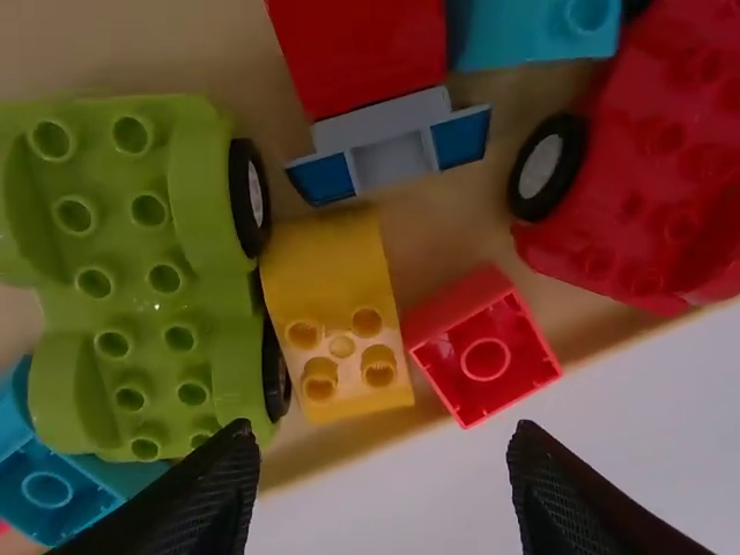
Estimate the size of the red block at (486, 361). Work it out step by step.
True size ≈ 3.7 cm
Opposite edges: (443, 290), (512, 404)
Size in pixels = sqrt((512 - 443)^2 + (404 - 290)^2) = 133 px
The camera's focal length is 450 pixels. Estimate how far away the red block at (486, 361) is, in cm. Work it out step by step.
Depth = focal length * true size / size in pixels = 450 * 3.7 / 133 = 12.5 cm
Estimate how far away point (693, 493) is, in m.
0.178
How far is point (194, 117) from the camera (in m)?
0.098
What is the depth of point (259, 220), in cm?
10.9
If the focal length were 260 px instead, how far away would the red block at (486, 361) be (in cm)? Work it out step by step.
Depth = focal length * true size / size in pixels = 260 * 3.7 / 133 = 7.2 cm
